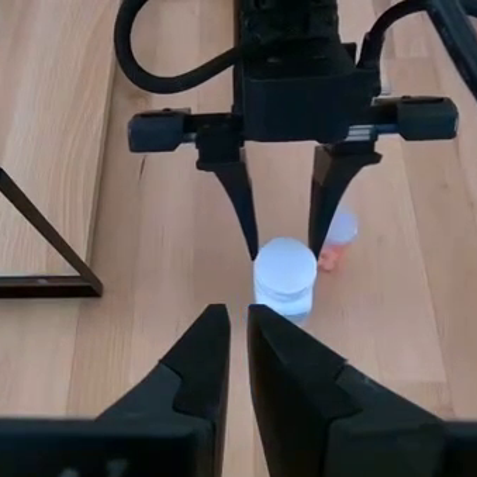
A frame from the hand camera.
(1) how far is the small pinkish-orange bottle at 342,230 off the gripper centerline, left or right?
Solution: right by 9.3 centimeters
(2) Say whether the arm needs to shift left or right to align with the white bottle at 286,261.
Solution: right
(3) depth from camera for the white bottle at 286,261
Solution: 28.8 centimeters
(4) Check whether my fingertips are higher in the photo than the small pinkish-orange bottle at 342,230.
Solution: no
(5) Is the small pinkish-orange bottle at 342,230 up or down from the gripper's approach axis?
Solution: down
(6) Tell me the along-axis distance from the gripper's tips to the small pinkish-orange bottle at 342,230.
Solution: 20.7 centimeters
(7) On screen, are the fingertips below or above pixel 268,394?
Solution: above
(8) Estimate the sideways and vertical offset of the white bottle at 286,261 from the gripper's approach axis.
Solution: right by 4.7 centimeters, down by 5.2 centimeters
